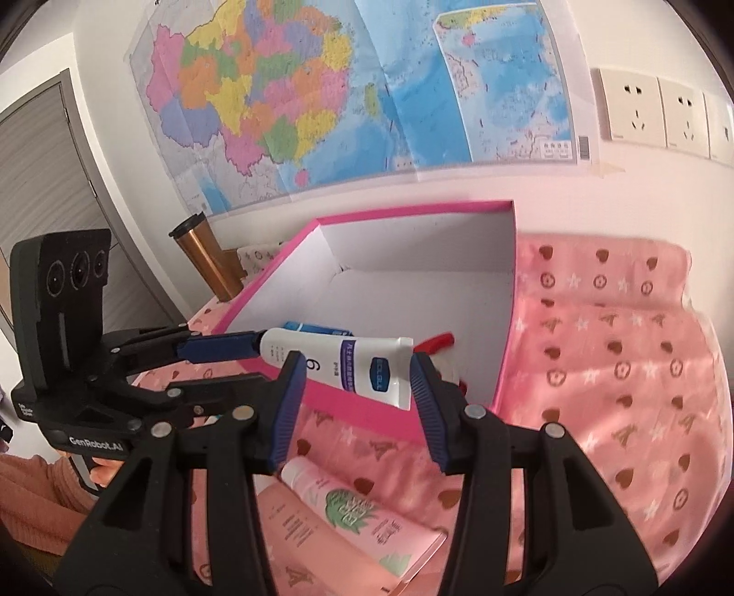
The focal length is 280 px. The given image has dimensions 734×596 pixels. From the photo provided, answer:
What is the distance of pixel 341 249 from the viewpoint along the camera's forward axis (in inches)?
17.65

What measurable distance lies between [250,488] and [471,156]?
1.165 ft

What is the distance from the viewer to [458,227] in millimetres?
324

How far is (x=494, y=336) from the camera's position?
10.75 inches

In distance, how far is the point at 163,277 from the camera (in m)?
1.279

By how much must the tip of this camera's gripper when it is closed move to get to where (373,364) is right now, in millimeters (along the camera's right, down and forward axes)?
(7, -1, -2)

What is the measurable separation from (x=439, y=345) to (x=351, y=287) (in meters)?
0.191

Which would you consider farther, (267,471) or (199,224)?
(199,224)

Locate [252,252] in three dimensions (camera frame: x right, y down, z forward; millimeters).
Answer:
(-233, -78, 602)

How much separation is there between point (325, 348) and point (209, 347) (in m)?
0.084

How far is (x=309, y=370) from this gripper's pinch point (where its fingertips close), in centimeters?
3.2

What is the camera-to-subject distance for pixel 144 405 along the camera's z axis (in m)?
0.091

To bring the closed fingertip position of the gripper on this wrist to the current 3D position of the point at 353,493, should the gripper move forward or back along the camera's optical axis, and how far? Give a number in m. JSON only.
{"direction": "forward", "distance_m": 0.056}

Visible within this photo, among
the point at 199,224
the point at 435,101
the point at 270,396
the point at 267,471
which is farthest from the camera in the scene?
the point at 199,224

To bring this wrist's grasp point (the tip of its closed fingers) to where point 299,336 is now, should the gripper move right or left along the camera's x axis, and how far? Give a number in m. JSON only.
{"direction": "left", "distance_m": 0.032}

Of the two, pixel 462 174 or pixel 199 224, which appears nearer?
pixel 462 174

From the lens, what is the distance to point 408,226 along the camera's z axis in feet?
1.181

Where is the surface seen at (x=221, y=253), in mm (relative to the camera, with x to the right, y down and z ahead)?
(-284, -73, 546)

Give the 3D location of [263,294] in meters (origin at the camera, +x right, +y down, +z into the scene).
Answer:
(-0.121, 0.009, 0.353)

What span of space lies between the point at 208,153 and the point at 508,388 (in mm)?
679

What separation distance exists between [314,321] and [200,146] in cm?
48.3

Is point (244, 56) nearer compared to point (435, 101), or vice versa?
point (435, 101)

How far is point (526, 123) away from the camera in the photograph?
229 mm

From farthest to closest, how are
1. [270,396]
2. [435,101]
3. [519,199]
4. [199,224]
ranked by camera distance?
[199,224]
[519,199]
[435,101]
[270,396]

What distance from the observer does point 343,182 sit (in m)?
0.411

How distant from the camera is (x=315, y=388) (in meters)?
0.227

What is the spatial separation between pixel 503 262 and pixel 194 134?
65.8 cm
